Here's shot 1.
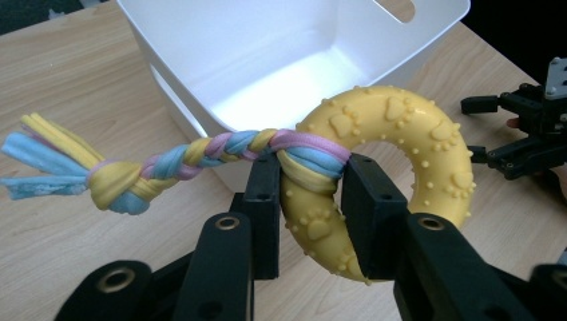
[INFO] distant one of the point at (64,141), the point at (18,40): The point at (18,40).
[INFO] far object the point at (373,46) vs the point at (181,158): The point at (373,46).
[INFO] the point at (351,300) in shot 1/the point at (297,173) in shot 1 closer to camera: The point at (297,173) in shot 1.
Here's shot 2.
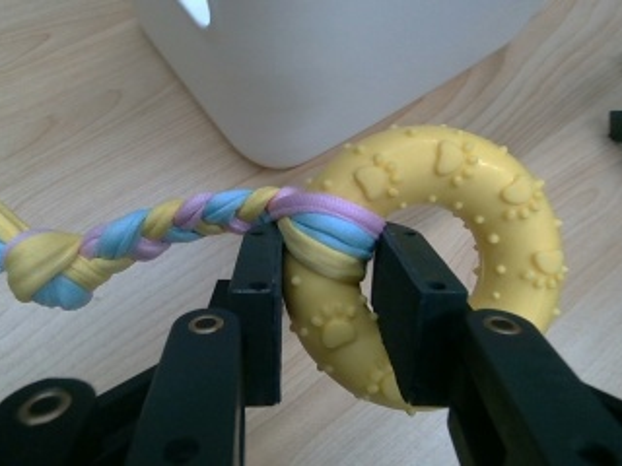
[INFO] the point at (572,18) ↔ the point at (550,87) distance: 9 cm.
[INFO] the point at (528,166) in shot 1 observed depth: 30 cm.
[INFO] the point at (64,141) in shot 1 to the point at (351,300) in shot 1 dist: 27 cm.
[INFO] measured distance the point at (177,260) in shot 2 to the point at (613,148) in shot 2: 32 cm.
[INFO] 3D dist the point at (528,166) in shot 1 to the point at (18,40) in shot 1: 58 cm.
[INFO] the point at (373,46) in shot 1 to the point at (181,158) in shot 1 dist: 34 cm.
